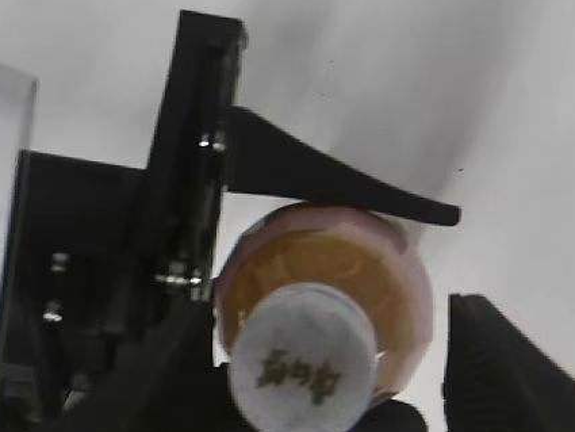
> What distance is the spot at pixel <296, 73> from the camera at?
Around 337 millimeters.
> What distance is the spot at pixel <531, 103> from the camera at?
Around 320 millimeters.
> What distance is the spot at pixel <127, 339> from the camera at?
Around 170 millimeters.
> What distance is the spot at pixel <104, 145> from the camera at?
Around 359 millimeters.
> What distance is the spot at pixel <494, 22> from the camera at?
Around 318 millimeters.
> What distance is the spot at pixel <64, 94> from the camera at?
Around 359 millimeters.
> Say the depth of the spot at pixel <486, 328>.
Looks like 101 millimeters.
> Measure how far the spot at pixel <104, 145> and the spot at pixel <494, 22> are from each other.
Close to 209 millimeters.
